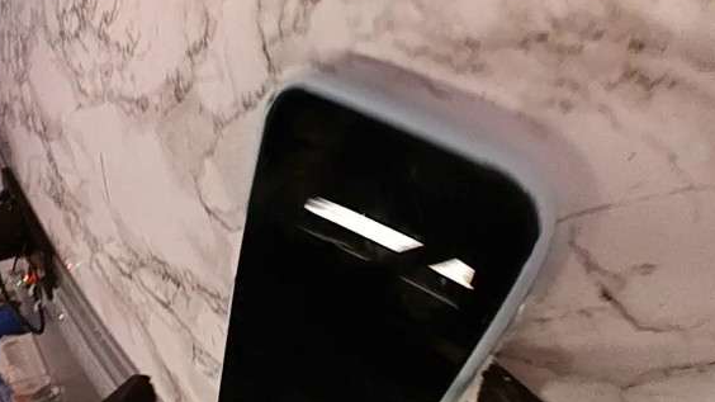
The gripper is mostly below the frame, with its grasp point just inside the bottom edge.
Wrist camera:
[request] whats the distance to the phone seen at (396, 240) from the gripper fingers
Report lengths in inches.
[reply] About 1.7 inches straight-line.
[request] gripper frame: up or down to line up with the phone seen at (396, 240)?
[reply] It's up.
